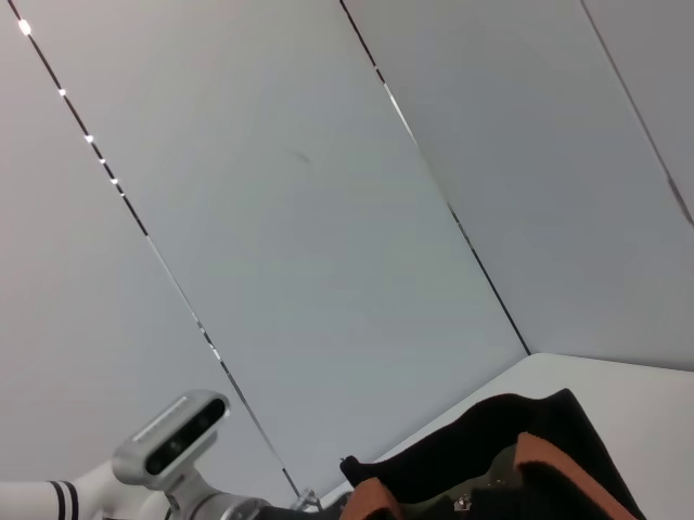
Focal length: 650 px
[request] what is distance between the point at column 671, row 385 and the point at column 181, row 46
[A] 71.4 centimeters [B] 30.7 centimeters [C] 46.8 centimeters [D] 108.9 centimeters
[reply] A
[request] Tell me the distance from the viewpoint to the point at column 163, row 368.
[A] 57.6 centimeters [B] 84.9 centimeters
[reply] B
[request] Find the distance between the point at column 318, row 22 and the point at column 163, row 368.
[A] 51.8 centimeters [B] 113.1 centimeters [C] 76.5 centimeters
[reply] A
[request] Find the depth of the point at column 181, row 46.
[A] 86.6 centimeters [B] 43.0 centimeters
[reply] A
